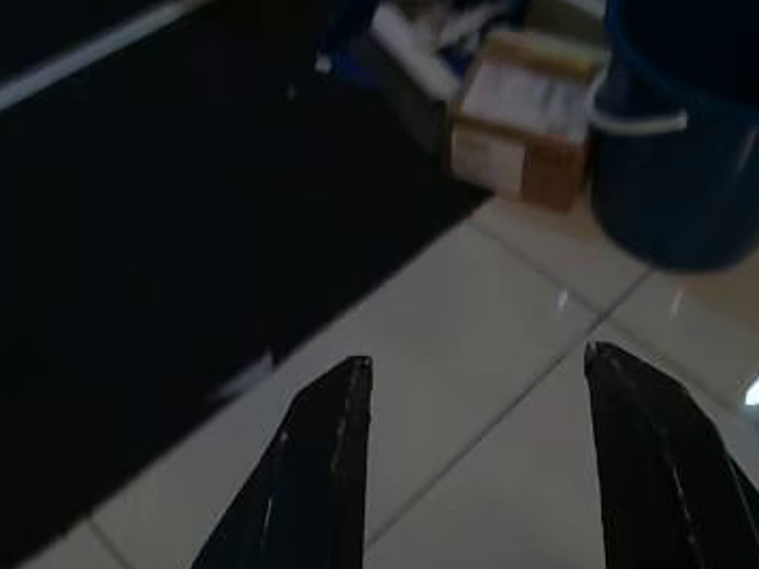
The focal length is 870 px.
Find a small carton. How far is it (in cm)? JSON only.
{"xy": [517, 120], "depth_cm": 96.5}
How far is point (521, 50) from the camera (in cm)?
102.3
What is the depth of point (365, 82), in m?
1.147
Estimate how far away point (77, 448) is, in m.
0.837
